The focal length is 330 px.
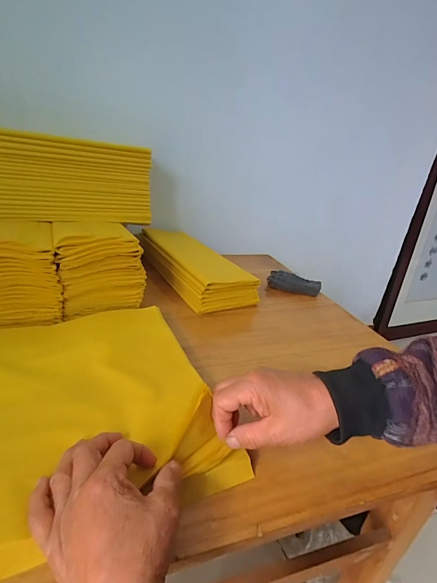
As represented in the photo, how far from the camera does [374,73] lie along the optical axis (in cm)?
77.6

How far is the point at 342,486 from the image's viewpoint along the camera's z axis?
315 mm

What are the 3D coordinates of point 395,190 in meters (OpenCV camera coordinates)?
(0.587, -0.332, 1.139)

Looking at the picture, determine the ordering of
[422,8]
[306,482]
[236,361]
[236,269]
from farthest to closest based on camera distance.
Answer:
[422,8] → [236,269] → [236,361] → [306,482]

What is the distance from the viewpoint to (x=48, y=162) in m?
0.564

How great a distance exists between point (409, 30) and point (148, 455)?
0.983 metres

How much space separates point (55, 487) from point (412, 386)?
0.288 m

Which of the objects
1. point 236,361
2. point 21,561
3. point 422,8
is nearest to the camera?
point 21,561

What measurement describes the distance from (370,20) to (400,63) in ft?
0.903

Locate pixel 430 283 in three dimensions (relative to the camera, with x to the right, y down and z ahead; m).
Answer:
(0.919, -0.034, 1.481)

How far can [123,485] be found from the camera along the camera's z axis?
0.229 meters

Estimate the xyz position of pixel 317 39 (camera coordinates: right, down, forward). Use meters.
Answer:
(0.161, -0.409, 0.564)

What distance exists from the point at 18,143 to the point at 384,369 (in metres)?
0.611

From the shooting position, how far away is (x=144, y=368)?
40.4 centimetres

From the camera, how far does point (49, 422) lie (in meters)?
0.316

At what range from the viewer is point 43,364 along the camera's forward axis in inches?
15.23

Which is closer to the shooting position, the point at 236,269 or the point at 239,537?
the point at 239,537

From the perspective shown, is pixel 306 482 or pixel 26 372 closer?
pixel 306 482

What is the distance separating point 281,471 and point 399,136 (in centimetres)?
104.5

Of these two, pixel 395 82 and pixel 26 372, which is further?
pixel 395 82

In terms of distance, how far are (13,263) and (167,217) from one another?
2.390 ft

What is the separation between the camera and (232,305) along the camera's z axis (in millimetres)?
607

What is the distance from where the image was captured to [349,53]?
659mm
